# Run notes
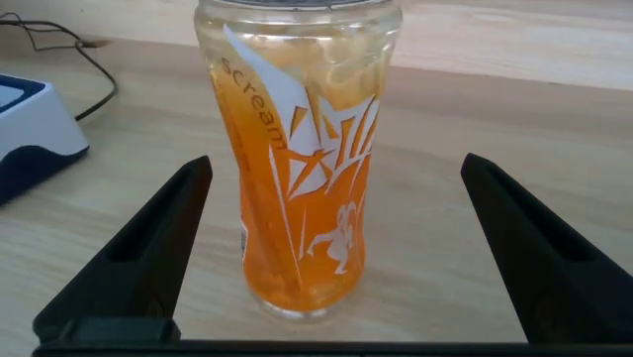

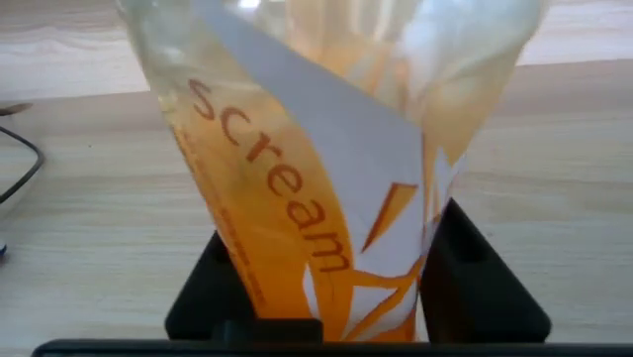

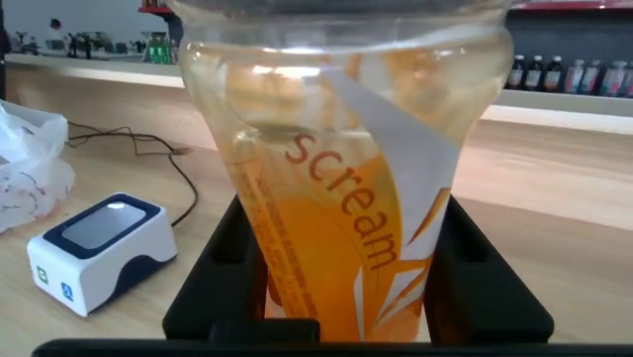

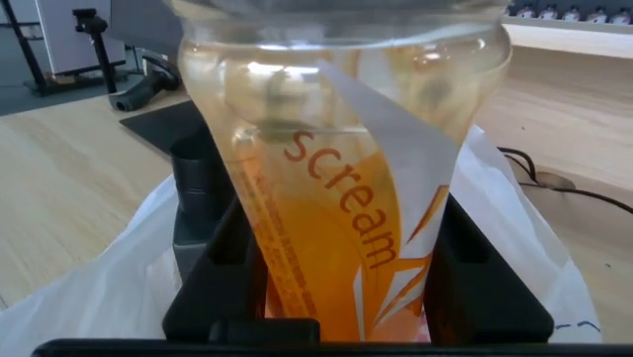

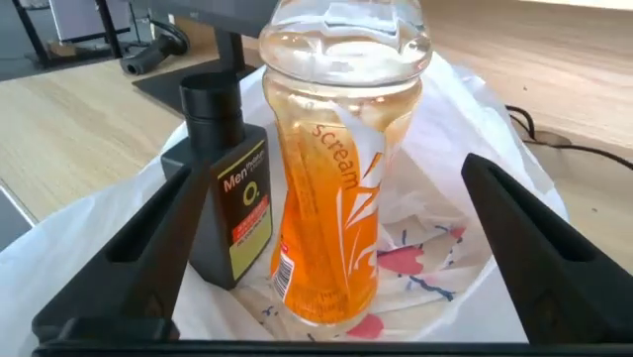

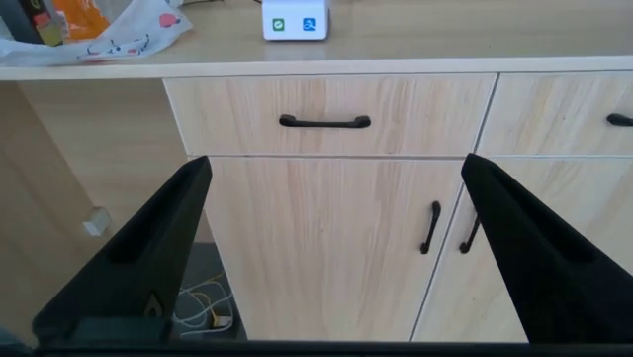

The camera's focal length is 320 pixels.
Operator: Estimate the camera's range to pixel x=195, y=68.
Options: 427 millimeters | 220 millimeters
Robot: 427 millimeters
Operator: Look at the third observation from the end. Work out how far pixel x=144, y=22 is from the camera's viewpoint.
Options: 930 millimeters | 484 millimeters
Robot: 484 millimeters
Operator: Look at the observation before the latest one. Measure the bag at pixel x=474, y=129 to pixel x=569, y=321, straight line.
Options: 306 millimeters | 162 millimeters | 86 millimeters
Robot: 162 millimeters
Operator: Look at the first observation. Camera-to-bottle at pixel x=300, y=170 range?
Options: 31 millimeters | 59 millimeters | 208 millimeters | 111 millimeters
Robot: 111 millimeters
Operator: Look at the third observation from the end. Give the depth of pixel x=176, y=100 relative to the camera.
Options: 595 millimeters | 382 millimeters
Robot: 595 millimeters
